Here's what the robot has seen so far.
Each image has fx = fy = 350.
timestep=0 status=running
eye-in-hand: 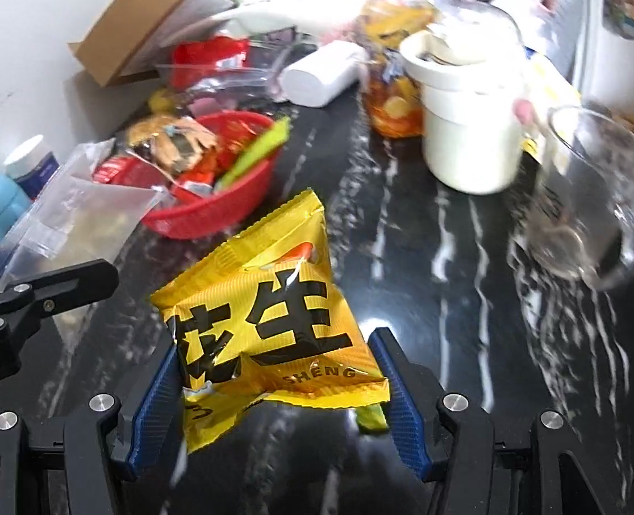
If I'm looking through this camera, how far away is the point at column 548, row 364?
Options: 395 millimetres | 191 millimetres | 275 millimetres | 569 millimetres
191 millimetres
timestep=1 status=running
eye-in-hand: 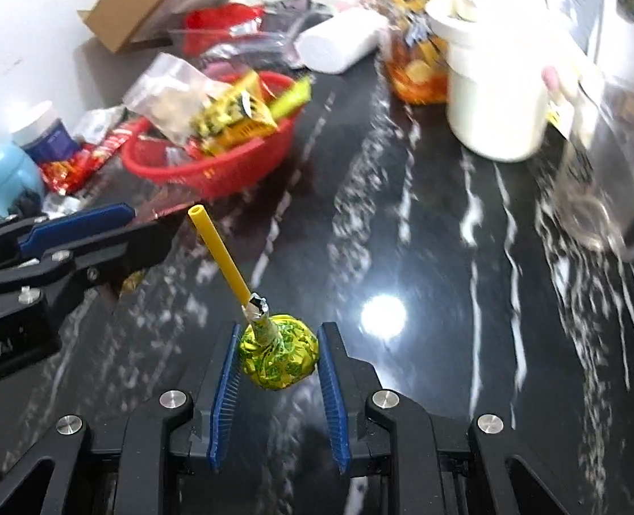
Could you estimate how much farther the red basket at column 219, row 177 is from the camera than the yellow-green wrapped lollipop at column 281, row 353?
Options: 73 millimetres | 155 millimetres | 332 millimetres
155 millimetres
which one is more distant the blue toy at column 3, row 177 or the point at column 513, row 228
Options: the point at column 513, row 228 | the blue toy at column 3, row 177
the blue toy at column 3, row 177
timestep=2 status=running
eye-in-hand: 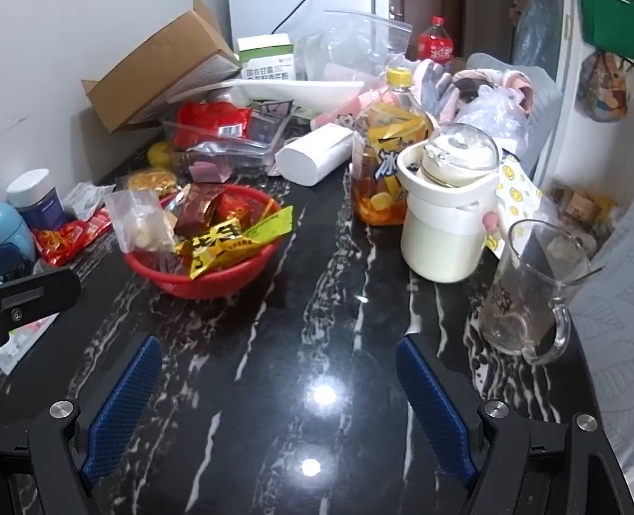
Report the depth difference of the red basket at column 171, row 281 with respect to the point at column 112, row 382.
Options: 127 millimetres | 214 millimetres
214 millimetres
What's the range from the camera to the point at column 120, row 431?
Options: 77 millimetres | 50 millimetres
77 millimetres
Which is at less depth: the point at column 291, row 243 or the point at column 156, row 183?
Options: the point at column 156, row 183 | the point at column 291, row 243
the point at column 291, row 243
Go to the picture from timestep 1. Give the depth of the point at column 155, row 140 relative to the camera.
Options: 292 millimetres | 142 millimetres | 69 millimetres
292 millimetres
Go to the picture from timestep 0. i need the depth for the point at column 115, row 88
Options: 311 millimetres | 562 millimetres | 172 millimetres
562 millimetres
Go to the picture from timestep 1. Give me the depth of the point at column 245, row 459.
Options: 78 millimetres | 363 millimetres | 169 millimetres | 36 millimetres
169 millimetres
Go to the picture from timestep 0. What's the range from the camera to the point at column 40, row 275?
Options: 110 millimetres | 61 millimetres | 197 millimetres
110 millimetres
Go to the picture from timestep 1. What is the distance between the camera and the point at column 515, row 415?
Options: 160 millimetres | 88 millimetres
160 millimetres
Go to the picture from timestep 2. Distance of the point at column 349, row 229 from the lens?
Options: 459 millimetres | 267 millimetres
459 millimetres
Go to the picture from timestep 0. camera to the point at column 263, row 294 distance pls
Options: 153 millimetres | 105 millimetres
105 millimetres
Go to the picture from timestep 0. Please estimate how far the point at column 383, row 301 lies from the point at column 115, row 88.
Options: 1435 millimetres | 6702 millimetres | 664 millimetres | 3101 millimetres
664 millimetres
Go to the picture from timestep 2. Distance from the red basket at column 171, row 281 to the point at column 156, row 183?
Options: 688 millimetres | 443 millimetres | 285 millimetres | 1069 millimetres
285 millimetres
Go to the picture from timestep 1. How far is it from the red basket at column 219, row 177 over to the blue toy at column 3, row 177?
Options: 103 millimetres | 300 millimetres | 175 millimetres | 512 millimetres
300 millimetres
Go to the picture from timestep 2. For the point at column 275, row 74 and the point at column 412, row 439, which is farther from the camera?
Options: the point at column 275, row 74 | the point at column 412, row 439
the point at column 275, row 74
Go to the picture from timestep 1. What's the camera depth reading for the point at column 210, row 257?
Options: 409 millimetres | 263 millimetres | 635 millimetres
263 millimetres
